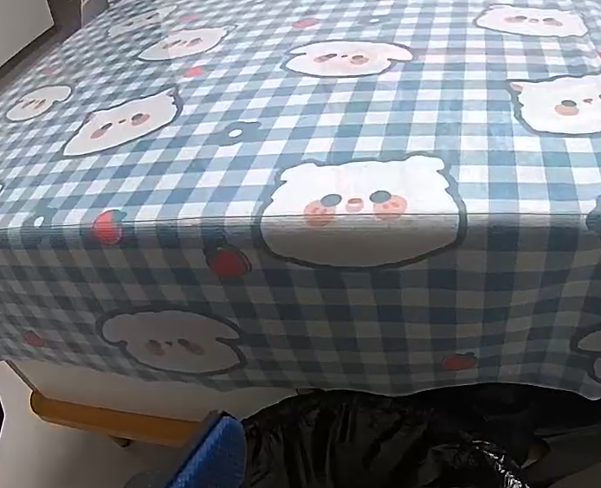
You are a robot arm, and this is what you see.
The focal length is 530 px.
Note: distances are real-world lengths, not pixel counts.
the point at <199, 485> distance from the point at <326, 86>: 32 centimetres
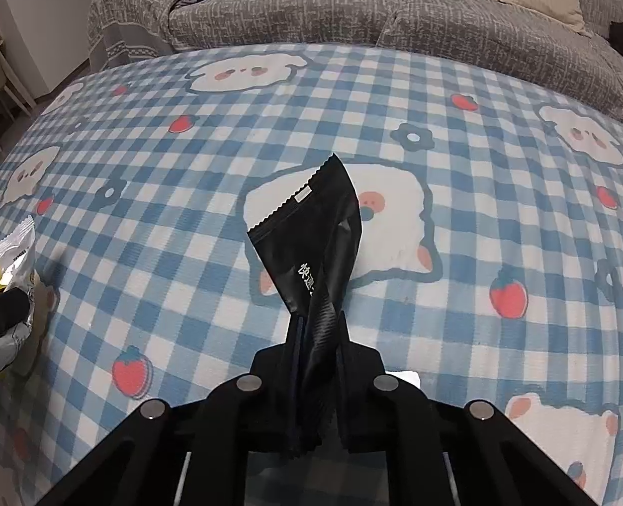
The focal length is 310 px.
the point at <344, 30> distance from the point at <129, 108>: 56 centimetres
